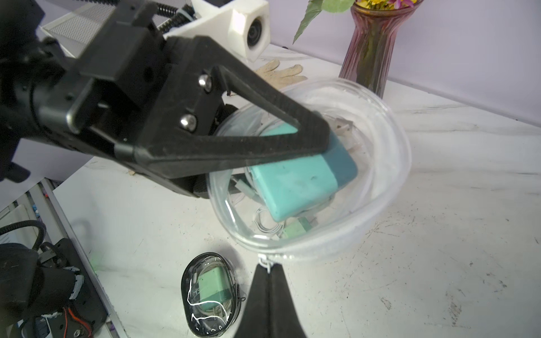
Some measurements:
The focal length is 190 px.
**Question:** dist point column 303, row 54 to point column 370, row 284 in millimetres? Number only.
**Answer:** 566

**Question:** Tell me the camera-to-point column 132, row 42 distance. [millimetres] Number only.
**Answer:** 72

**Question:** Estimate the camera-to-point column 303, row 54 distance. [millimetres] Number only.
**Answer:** 579

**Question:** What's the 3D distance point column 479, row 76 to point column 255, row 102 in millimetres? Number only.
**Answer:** 555

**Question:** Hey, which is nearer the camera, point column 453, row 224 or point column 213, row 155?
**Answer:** point column 213, row 155

